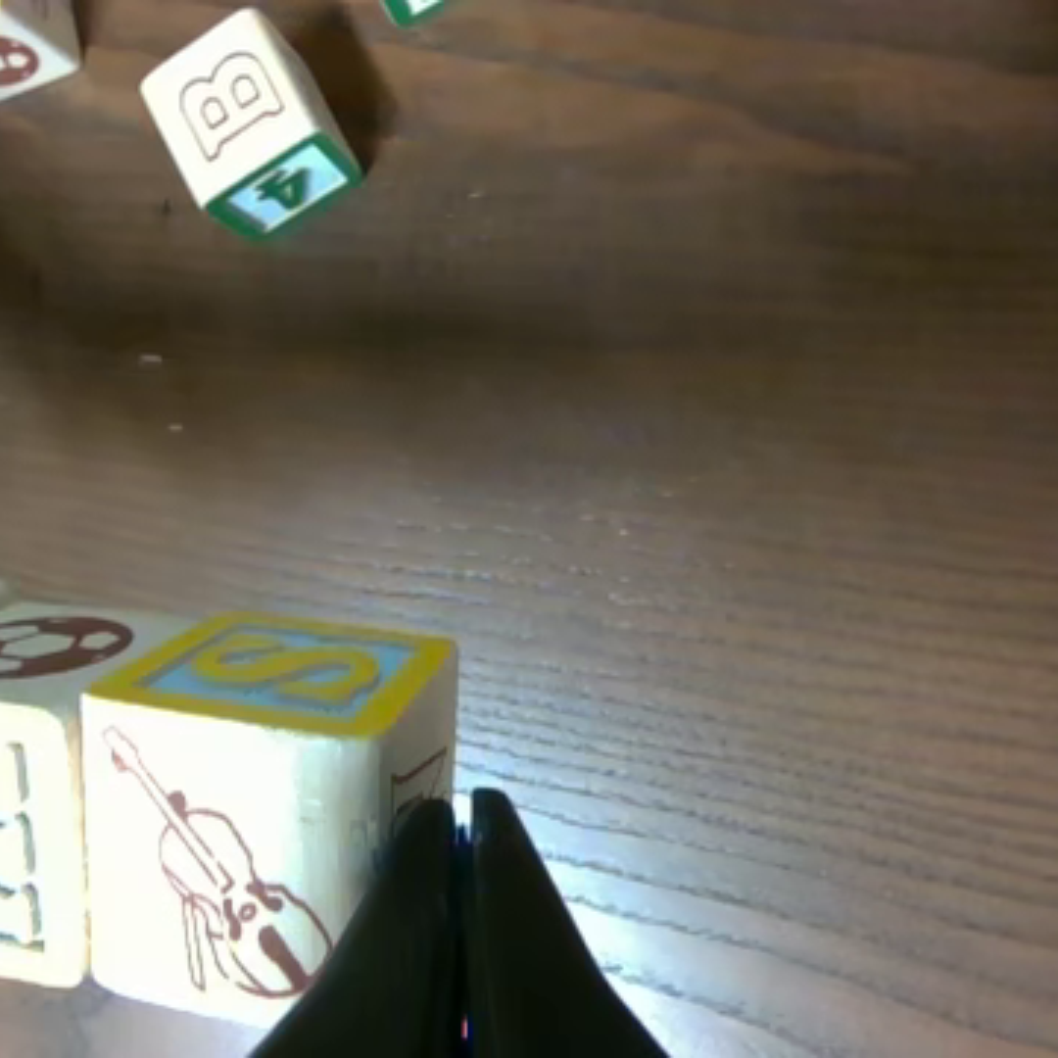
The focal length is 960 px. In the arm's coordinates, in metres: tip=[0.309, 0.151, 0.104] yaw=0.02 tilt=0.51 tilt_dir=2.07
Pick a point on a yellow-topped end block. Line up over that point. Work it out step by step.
Yellow-topped end block: at (251, 794)
Spot straight below the gripper: (566, 697)
Gap right in the picture ≈ -0.013 m
Gap up in the picture ≈ 0.010 m, after correcting for the viewing angle (in raw pixels, the point is below the landing spot)
Picture right, in the arm's axes = (cos(yaw), sin(yaw)) = (cos(0.02), sin(0.02)) = (1.000, 0.020)
Picture up, in the arm's axes = (-sin(yaw), cos(yaw)) = (-0.020, 1.000)
Move = gap right * picture right + gap up * picture up = -0.013 * (1.000, 0.020) + 0.010 * (-0.020, 1.000) = (-0.013, 0.010) m
Target = tip + move = (0.309, 0.151) + (-0.013, 0.010) = (0.296, 0.161) m
Distance to move = sqrt((-0.013)^2 + 0.010^2) = 0.016 m
Already lined up (within 0.02 m)? 0.016 < 0.02, so yes
